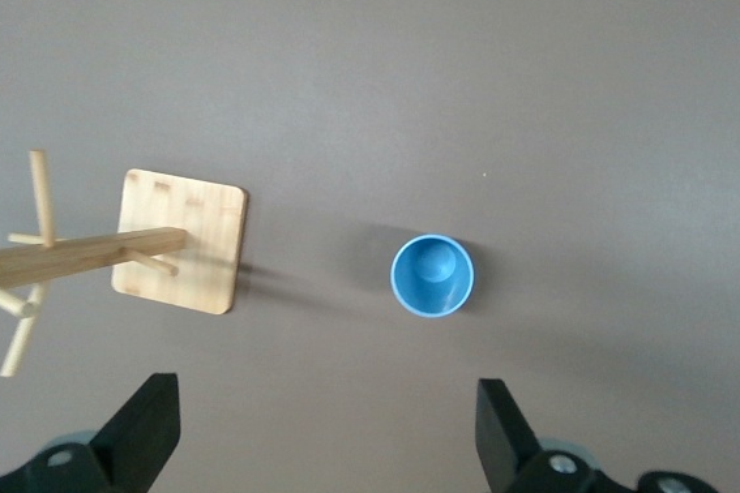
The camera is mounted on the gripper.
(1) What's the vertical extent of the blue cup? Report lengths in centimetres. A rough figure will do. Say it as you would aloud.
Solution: Eight centimetres
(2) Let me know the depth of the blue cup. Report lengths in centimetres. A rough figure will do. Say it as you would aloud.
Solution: Fifty-nine centimetres
